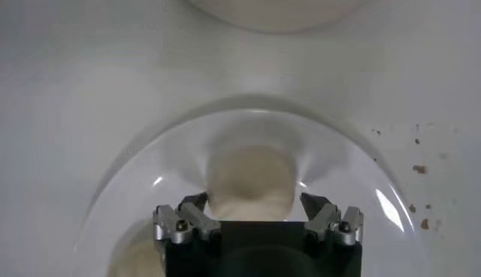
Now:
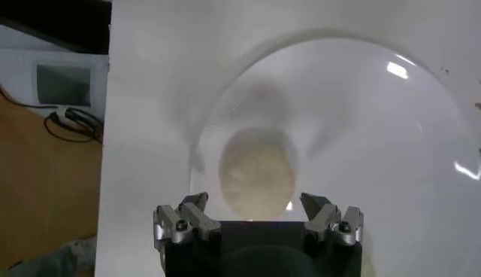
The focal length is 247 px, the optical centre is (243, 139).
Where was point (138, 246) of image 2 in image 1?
out of view
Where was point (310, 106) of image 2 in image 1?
[221, 186]
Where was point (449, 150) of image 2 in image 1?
[386, 227]
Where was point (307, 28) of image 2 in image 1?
[215, 94]
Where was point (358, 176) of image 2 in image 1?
hidden
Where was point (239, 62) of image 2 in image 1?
[138, 137]
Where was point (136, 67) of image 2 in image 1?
[14, 150]
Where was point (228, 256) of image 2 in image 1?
on the gripper
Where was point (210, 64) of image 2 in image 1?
[103, 142]
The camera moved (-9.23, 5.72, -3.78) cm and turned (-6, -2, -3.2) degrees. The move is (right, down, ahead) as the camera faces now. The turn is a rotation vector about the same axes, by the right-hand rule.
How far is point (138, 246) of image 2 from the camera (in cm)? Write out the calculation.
Match in image 1: out of view, so can't triangulate
Estimated depth ~ 28.1 cm
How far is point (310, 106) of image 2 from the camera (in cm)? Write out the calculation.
Match in image 1: (221, 186)
Lens distortion: small
Corrected for the turn = (221, 186) rotated by (6, 2, 3.2) degrees = (228, 159)
Parallax in x = 228 - 310 = -82 px
Pixels from centre = 228 - 243 = -15 px
Depth = (focal length * move right - pixels from centre * move ahead) / parallax = (247 * (-9.23) - (-15) * (-3.78)) / (-82) = (-2279.81 - 56.7) / (-82) = -2336.51 / (-82) = 28.5 cm
